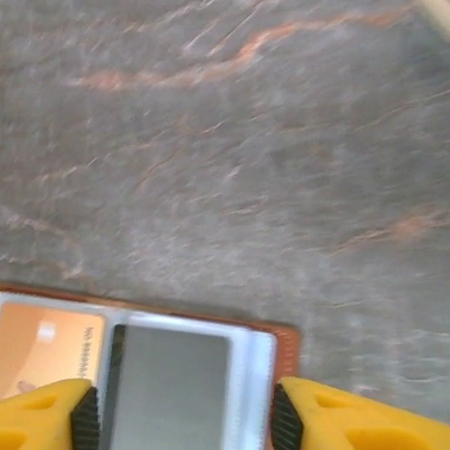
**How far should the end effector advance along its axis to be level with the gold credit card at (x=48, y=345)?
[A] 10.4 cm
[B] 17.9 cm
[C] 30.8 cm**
[A]

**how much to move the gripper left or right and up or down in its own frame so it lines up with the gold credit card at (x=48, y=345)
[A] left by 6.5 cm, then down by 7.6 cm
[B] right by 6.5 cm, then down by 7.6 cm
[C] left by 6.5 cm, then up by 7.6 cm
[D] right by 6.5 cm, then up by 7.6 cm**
[A]

